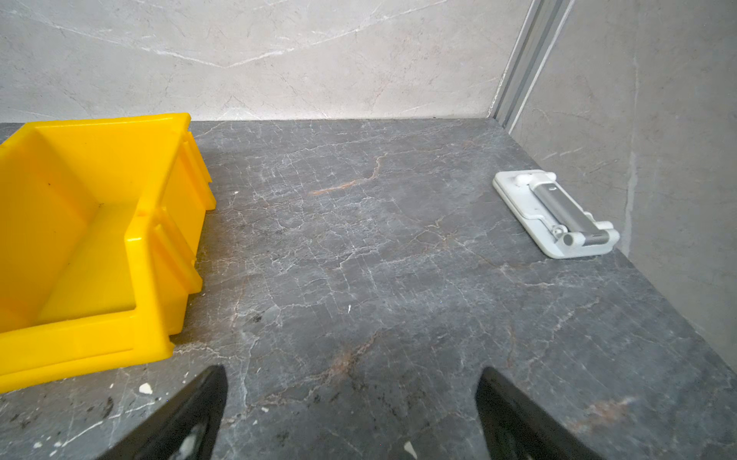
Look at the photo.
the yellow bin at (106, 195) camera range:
0.248 m
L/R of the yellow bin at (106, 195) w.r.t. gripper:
left
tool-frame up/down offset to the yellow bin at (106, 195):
up by 0.005 m
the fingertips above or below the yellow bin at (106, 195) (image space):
below
